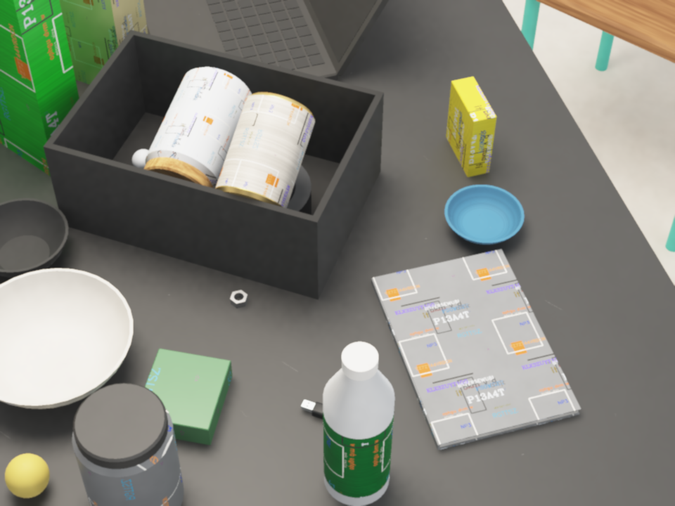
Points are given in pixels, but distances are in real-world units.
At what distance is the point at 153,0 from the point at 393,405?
76.9 centimetres

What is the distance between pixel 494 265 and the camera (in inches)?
51.91

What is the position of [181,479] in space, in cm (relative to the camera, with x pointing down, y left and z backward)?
(20.4, 14.1, -112.1)

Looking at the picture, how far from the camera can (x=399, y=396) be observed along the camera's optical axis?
1221mm

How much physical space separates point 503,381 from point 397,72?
1.565 feet

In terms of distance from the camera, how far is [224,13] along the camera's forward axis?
5.213 feet

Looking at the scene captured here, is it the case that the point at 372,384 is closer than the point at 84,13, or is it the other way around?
the point at 372,384

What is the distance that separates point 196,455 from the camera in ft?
3.857

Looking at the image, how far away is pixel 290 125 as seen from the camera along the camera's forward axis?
1.242 m

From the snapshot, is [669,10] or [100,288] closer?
[100,288]

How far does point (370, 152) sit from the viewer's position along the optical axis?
4.414 ft

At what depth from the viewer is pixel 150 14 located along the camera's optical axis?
1588mm

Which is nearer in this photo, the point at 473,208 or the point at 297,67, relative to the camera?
the point at 473,208

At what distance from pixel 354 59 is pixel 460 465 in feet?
1.934

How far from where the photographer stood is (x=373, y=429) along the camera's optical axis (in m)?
1.049

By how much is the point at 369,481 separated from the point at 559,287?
33.2 cm

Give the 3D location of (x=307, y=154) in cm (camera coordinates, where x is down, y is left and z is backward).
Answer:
(-11.3, 3.4, -143.5)
